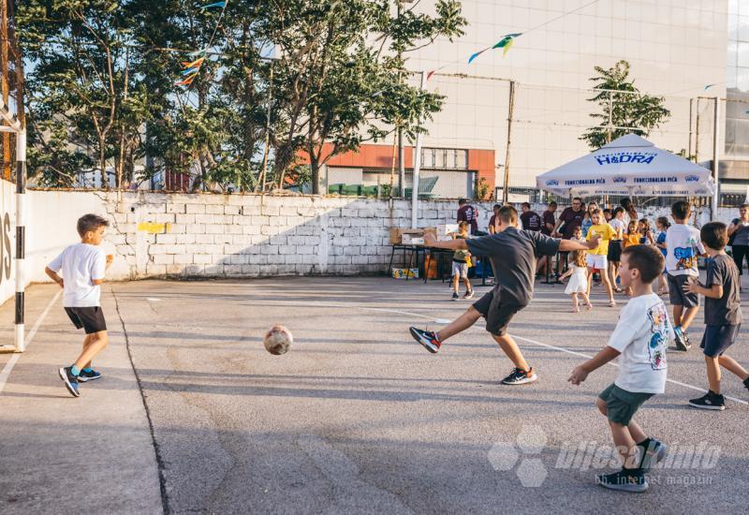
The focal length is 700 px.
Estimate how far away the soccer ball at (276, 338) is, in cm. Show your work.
Edge pixels: (263, 340), (293, 340)
Physical size ≈ 30.2 cm
Apparent size = 293 - 263 = 30 px
Distance from the camera = focal length * physical size / apparent size = 700 * 30.2 / 30 = 704.7 cm
